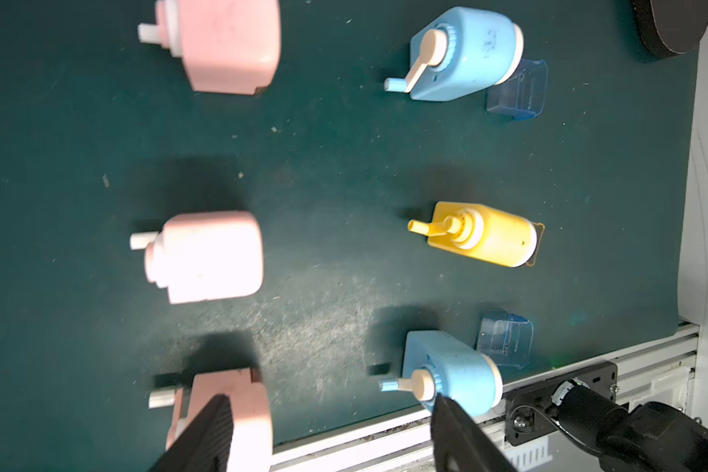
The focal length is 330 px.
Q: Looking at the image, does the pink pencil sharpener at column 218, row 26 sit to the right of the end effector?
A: No.
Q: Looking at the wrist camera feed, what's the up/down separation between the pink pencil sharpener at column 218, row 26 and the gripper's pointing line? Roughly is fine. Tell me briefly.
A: Roughly 0.11 m up.
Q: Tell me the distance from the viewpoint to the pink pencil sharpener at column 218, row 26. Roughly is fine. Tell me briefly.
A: Depth: 0.20 m.
